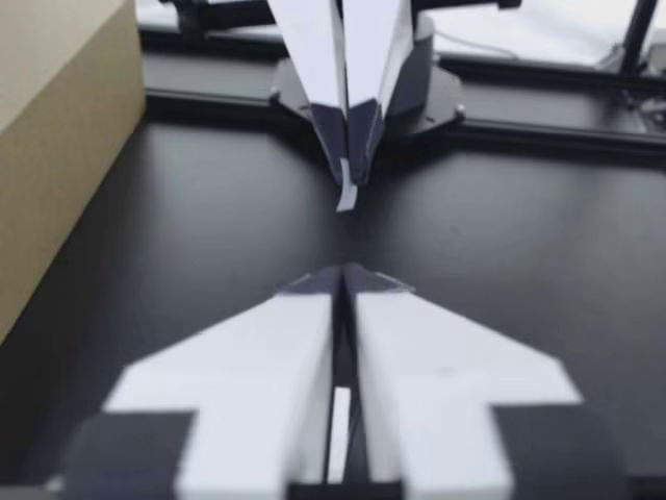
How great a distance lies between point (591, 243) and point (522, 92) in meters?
0.274

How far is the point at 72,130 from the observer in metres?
0.498

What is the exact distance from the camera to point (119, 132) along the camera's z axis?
60.0 cm

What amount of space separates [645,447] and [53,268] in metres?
0.419

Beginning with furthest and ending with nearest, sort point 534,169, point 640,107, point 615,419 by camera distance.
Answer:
point 640,107, point 534,169, point 615,419

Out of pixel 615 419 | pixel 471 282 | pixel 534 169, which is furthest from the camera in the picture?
pixel 534 169

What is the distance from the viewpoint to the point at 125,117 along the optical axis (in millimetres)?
613

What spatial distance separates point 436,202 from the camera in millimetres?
586

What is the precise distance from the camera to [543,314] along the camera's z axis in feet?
1.599

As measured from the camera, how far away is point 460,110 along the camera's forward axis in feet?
2.205

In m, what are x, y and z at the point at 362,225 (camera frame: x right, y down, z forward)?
(0.007, -0.018, 0.554)

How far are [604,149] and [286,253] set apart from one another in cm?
35.9

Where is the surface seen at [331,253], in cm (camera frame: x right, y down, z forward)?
(-1.8, 0.6, 52.3)

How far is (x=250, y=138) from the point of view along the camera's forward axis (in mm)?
648

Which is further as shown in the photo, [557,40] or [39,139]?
[557,40]

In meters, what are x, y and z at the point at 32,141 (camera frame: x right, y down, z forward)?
(-0.211, -0.069, 0.436)

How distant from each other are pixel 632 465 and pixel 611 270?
0.596 feet

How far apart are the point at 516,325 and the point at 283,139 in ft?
0.993

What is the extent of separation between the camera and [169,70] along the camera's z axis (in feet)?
2.439

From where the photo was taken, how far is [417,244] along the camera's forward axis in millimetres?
540

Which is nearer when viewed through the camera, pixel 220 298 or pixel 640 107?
pixel 220 298

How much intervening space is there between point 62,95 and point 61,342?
6.92 inches

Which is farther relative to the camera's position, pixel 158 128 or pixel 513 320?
pixel 158 128
